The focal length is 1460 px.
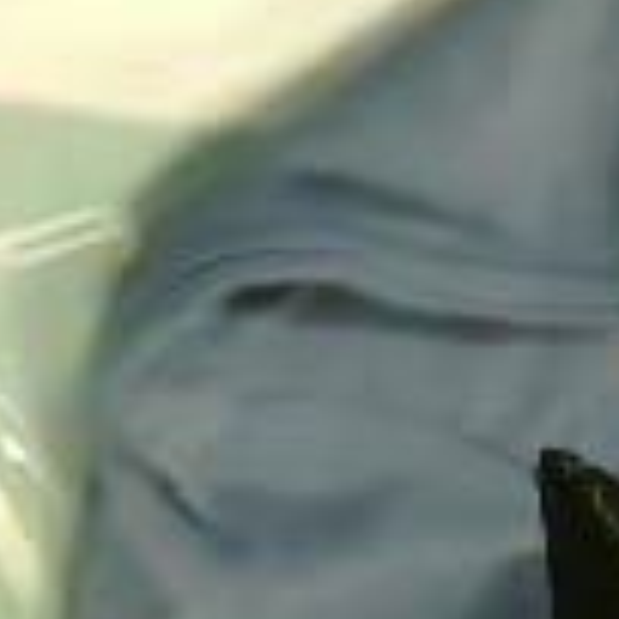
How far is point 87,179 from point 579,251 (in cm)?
13.1

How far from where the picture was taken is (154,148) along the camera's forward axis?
8.32 inches

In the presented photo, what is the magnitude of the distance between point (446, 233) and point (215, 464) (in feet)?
0.196

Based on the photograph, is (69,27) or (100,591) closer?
(69,27)

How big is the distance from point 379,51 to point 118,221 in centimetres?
5.1

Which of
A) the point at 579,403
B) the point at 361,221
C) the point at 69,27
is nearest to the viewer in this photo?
the point at 69,27

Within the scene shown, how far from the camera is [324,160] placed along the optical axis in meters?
0.237

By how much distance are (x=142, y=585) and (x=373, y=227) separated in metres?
0.076

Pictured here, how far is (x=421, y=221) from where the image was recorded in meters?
0.262

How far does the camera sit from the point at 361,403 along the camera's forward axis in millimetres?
279

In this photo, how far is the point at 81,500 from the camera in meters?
0.240

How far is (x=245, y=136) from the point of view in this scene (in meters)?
0.222

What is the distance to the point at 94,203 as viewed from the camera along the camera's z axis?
0.209m

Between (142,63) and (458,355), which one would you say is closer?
(142,63)

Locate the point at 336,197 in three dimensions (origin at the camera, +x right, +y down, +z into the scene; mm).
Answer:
(5, -19, 244)

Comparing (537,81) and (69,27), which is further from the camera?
(537,81)

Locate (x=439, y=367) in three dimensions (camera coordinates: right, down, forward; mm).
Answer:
(26, 11, 291)

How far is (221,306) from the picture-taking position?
0.239 m

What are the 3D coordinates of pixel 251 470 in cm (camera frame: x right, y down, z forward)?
(-1.1, 2.9, 26.7)

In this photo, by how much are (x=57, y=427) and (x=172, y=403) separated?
2.2cm

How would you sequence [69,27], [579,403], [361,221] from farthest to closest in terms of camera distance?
1. [579,403]
2. [361,221]
3. [69,27]

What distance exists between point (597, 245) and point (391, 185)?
0.072 m

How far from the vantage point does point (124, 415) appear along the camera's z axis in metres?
0.237
